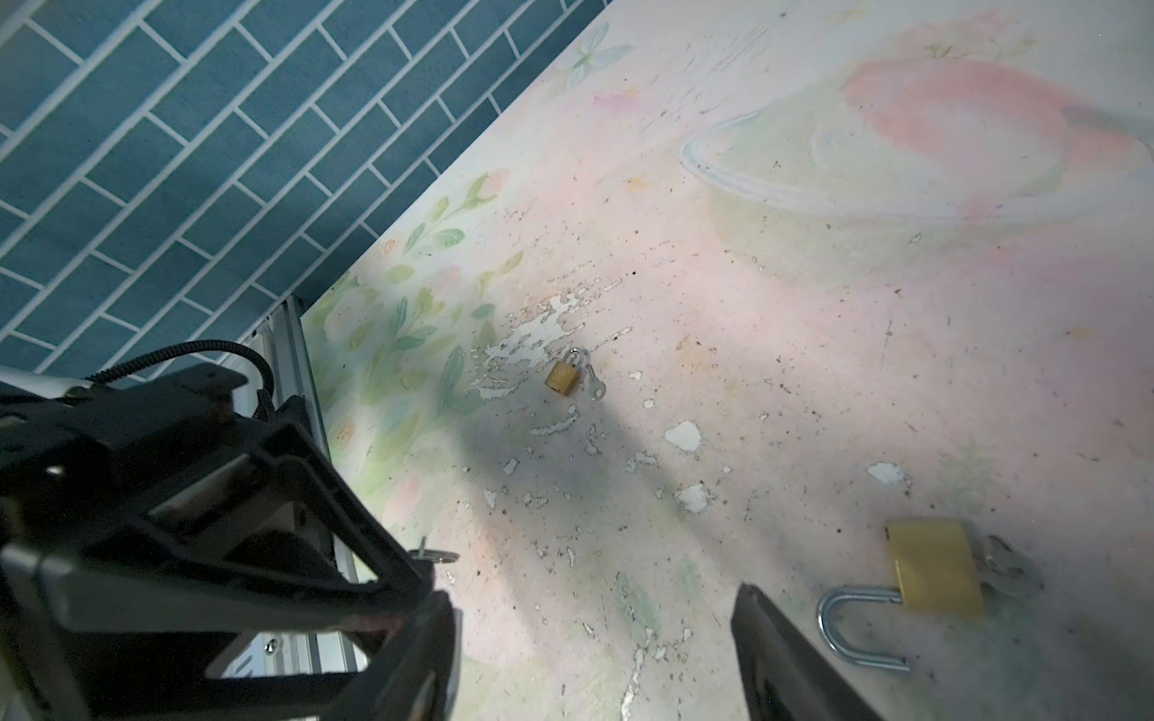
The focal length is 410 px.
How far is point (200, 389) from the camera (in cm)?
12.9
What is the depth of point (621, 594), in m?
0.227
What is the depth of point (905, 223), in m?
0.248
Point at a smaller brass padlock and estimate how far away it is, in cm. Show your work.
Position in the image: (562, 379)
Edges: (555, 390), (580, 349)
Span in pixels = √((580 − 555)² + (390 − 349)²) = 48 px
True span ≈ 3.7 cm
Distance = focal length × true span / span in pixels = 410 × 3.7 / 48 = 31.6 cm
